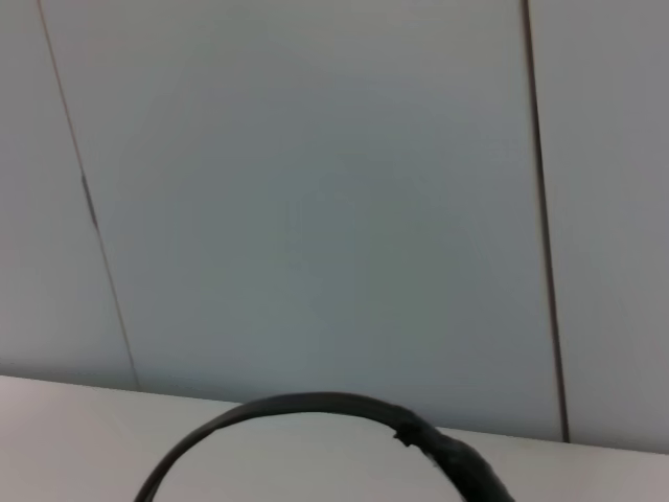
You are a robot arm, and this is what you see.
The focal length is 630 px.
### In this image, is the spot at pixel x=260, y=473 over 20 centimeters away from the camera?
yes

